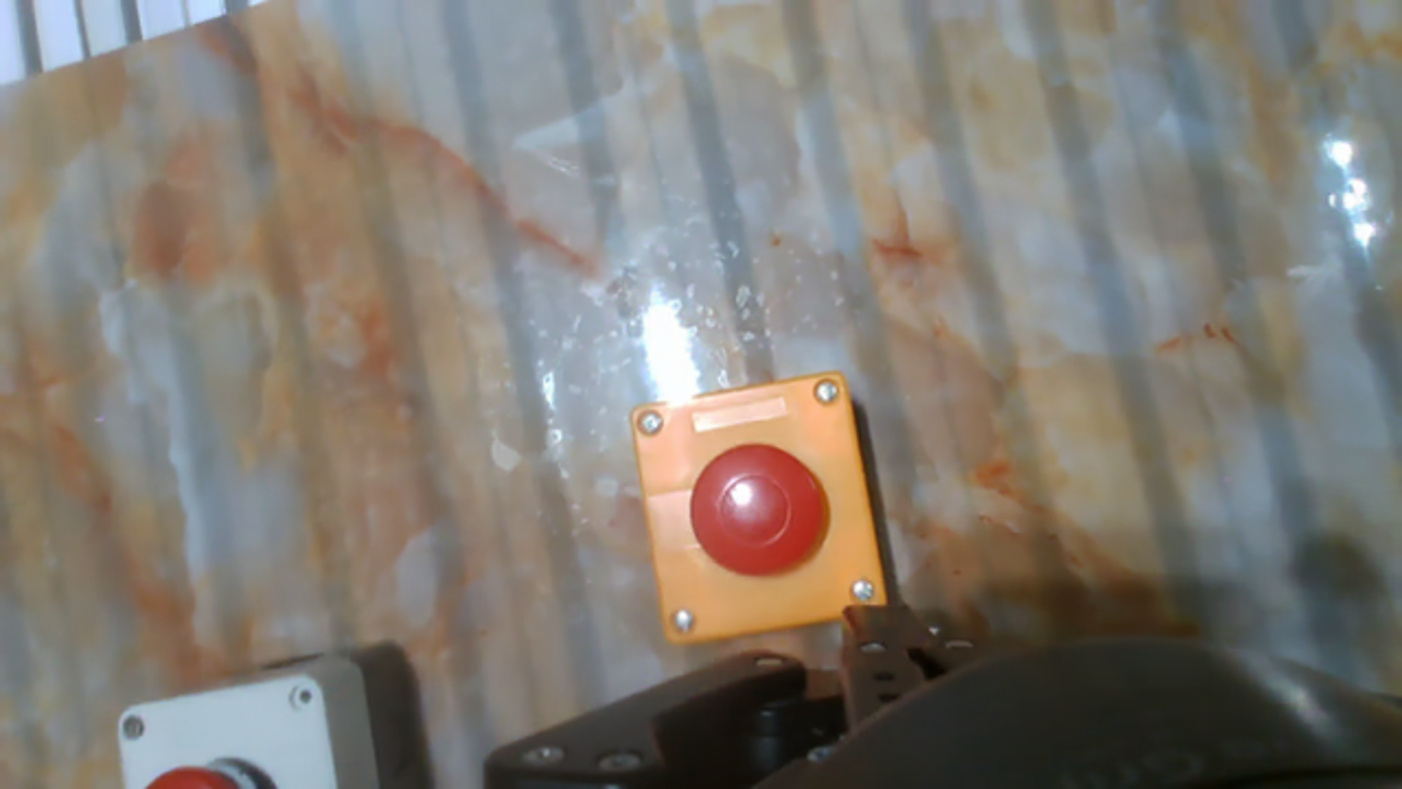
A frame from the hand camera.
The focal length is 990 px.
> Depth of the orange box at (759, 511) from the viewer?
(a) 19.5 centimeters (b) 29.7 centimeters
(b)
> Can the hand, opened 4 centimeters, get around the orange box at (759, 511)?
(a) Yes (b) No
(b)
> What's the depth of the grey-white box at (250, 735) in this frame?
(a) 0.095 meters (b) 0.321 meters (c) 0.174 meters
(b)
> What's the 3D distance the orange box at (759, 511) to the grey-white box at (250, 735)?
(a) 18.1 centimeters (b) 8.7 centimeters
(a)
